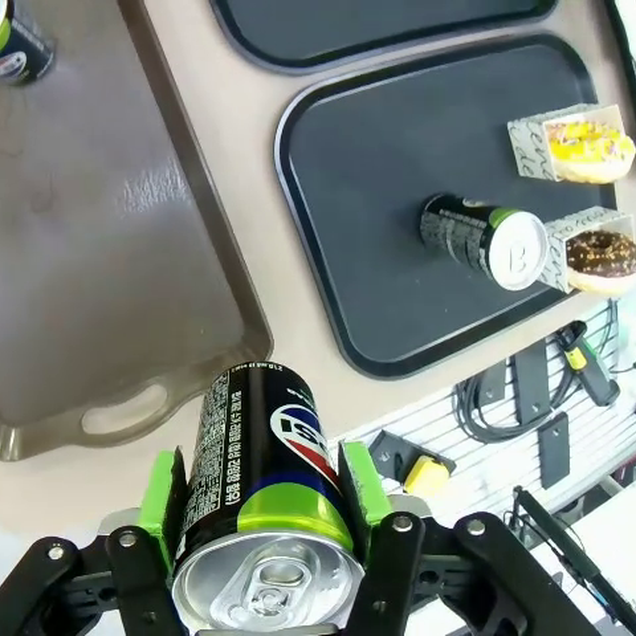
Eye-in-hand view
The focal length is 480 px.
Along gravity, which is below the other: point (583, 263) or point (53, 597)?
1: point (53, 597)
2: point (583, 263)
2
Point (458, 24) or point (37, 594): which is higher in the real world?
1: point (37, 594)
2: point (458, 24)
1
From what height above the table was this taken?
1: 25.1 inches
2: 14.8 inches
2
